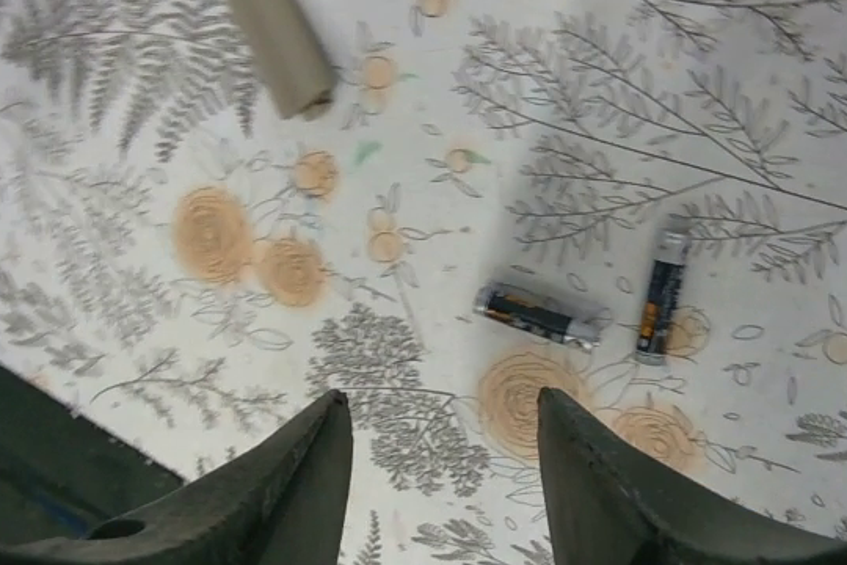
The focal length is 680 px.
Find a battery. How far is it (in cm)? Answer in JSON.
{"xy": [502, 302], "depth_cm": 22.7}
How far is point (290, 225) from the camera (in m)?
0.262
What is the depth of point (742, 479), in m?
0.216
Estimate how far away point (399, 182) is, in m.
0.241
